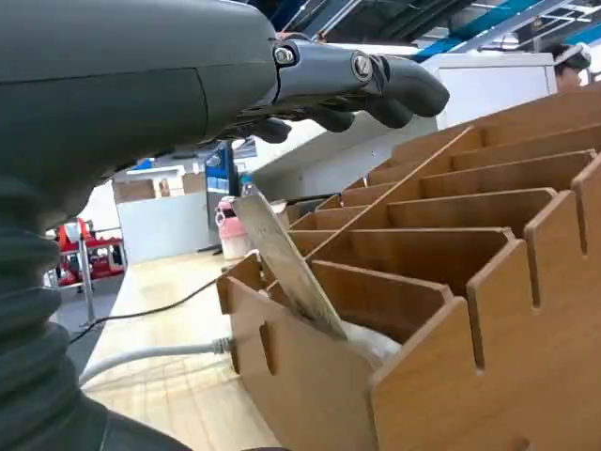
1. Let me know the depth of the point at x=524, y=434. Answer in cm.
9.8 centimetres
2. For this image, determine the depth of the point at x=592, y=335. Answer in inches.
4.2 inches
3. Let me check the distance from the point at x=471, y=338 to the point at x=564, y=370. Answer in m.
0.038 metres
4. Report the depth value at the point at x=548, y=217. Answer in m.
0.097 metres
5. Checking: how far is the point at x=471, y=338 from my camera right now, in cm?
8.9 centimetres
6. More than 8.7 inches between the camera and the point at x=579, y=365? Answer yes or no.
No
